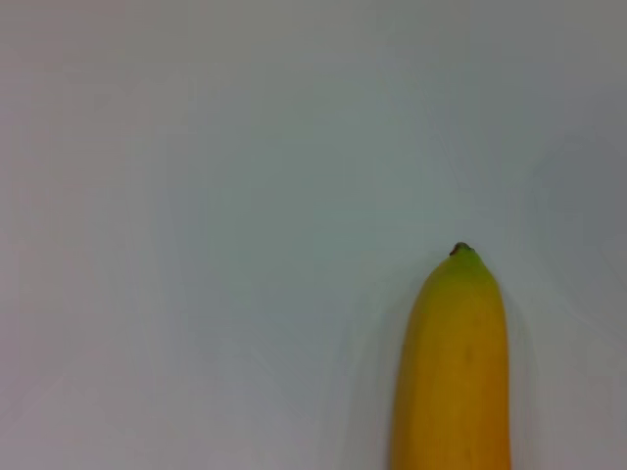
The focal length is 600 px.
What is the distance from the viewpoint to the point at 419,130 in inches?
12.39

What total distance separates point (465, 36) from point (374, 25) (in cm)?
5.1

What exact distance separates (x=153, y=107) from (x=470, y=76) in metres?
0.17

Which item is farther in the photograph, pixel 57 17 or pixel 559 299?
pixel 57 17

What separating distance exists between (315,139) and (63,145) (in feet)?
0.43

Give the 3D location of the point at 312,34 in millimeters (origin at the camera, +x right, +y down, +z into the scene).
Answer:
(3, -113, 334)

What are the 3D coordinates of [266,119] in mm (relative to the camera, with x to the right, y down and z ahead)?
(-21, -62, 315)

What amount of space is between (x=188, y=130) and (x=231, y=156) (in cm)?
2.7

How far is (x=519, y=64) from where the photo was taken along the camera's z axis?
1.083ft

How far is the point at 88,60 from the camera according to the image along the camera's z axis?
32.9 cm

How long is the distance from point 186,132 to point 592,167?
210 mm

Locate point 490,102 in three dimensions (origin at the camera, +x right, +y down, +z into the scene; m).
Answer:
(0.098, -0.073, 0.322)

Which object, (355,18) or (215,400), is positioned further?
(355,18)

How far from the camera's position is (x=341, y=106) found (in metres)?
0.32

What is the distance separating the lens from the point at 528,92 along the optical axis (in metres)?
0.33

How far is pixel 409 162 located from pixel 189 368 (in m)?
0.15

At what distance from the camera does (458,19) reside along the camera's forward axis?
1.107ft

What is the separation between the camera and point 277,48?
331 mm

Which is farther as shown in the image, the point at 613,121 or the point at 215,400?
the point at 613,121

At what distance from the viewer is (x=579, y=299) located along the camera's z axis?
0.28 metres

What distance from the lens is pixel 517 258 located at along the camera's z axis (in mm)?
285
